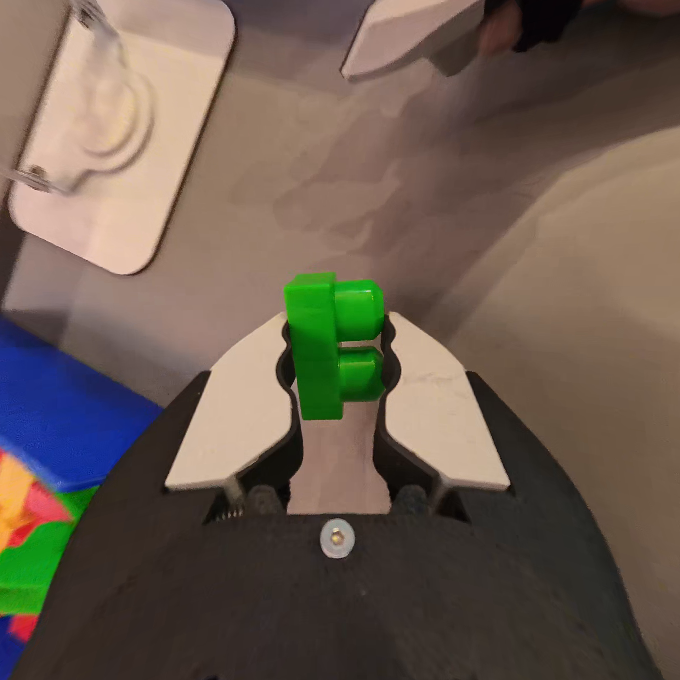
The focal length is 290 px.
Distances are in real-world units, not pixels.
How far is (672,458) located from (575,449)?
45 millimetres

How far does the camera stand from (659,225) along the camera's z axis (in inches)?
6.17

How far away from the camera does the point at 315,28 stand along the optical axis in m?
0.205

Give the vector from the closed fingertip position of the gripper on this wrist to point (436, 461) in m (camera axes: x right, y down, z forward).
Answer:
(0.022, 0.038, -0.078)

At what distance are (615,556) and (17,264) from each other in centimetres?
50.2

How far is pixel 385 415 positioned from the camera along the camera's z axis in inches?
3.01

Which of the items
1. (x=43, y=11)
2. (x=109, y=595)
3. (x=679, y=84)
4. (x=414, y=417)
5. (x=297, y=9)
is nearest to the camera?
(x=109, y=595)

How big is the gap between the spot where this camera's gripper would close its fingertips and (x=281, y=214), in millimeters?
112

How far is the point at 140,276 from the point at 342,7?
24.8 centimetres

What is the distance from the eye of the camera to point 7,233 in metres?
0.270

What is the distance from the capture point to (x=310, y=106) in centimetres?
20.5

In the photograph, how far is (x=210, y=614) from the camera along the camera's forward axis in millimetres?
41

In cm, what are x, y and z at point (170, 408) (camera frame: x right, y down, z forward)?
(-4.7, 1.9, 7.8)

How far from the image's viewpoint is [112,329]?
0.239m

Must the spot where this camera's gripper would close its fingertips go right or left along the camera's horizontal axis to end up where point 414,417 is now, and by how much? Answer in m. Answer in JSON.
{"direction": "right", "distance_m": 0.020}

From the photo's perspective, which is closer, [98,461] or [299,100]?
[98,461]

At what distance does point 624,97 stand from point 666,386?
163 millimetres

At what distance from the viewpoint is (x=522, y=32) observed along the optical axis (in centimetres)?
11.9

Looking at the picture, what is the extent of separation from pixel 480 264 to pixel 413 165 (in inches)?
3.10

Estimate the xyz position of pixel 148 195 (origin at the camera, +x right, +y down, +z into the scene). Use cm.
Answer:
(-15.4, -11.7, 23.0)

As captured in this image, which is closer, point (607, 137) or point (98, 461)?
point (98, 461)

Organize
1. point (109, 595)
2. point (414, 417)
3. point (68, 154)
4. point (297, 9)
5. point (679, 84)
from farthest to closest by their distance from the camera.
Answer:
point (68, 154) → point (297, 9) → point (679, 84) → point (414, 417) → point (109, 595)

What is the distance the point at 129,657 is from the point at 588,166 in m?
0.256

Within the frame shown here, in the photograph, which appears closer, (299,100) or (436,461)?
(436,461)

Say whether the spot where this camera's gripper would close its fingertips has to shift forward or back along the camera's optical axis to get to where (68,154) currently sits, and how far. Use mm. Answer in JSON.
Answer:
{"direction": "forward", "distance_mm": 103}

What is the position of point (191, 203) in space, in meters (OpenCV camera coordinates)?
(-0.117, -0.108, 0.225)

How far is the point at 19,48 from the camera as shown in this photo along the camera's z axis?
27.3cm
